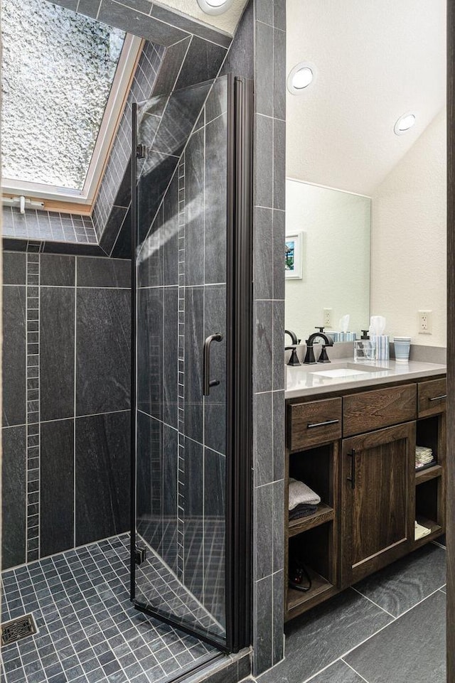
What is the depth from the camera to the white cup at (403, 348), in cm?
256.4
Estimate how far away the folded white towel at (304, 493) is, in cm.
172.7
